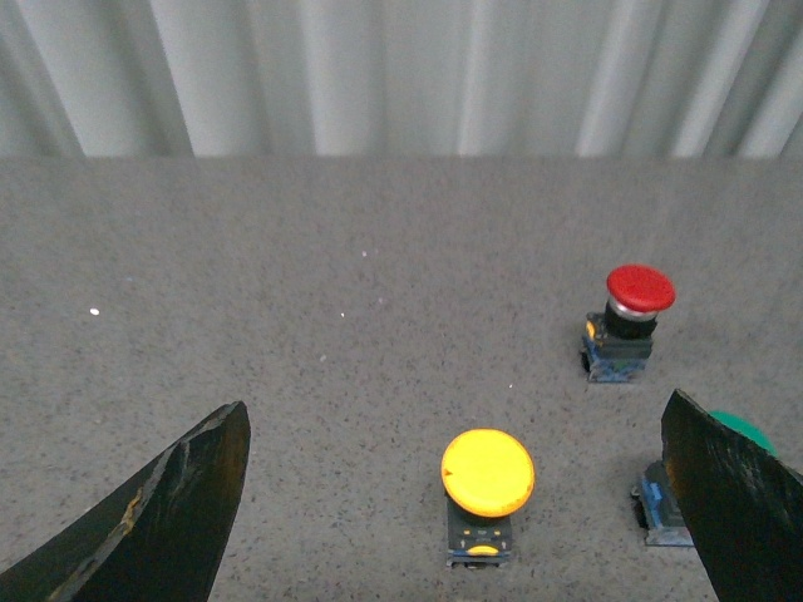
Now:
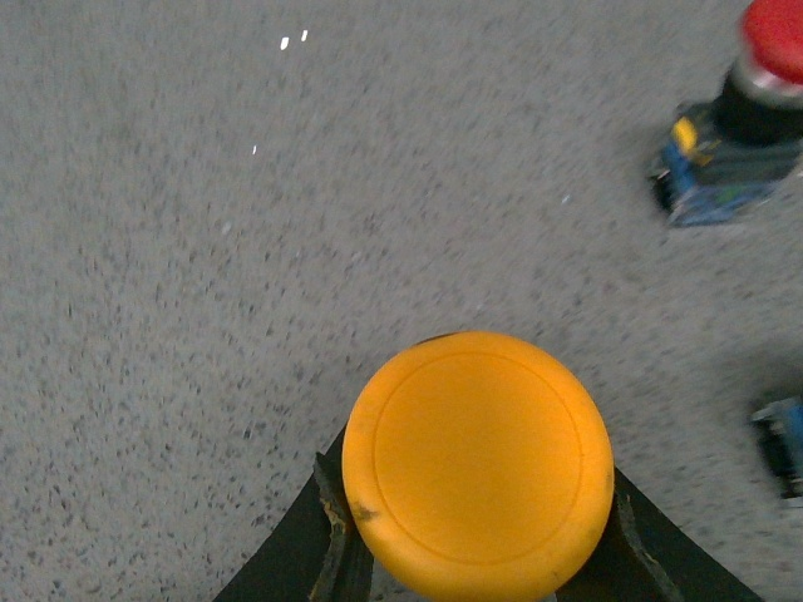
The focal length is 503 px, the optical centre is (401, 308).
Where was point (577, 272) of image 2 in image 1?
[533, 403]
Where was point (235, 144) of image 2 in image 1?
[330, 310]
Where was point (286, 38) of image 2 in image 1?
[365, 251]
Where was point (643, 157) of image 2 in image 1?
[577, 340]
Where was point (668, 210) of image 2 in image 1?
[588, 372]
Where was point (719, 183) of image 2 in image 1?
[611, 358]
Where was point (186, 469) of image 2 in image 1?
[292, 492]
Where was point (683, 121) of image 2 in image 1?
[589, 322]
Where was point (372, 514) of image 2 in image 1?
moved
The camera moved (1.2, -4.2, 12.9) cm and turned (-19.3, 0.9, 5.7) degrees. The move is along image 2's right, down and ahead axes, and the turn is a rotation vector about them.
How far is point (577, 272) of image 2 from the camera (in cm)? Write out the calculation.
Match in image 1: (533, 403)
Lens distortion: small
With the camera's turn undone = (533, 403) rotated by (19.3, -0.9, -5.7) degrees = (525, 219)
Disparity in y = 219 - 272 = -53 px
Pixels from centre = 219 - 308 = -89 px
Depth = (focal length * move down - pixels from centre * move ahead) / disparity = (503 * (-4.2) - (-89) * 12.9) / (-53) = (-2112.6 - (-1148.1)) / (-53) = -964.5 / (-53) = 18.2 cm
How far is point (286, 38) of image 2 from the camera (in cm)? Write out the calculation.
Match in image 1: (365, 251)
Lens distortion: small
With the camera's turn undone = (365, 251) rotated by (19.3, -0.9, -5.7) degrees = (338, 70)
Disparity in x = 338 - 286 = 52 px
Pixels from centre = 338 - 401 = -63 px
Depth = (focal length * move right - pixels from centre * move ahead) / disparity = (503 * 1.2 - (-63) * 12.9) / 52 = (603.6 - (-812.7)) / 52 = 1416.3 / 52 = 27.2 cm
